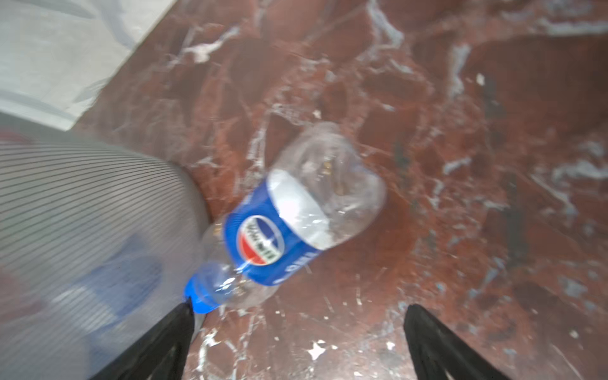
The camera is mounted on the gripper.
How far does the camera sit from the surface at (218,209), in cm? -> 20.8 centimetres.
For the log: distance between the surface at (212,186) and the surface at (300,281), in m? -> 0.122 metres.
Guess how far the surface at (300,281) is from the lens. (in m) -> 0.163 metres.
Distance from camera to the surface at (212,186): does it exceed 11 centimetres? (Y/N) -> Y.
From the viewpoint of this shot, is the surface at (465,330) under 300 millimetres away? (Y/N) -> Y.
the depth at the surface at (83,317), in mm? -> 127 millimetres.
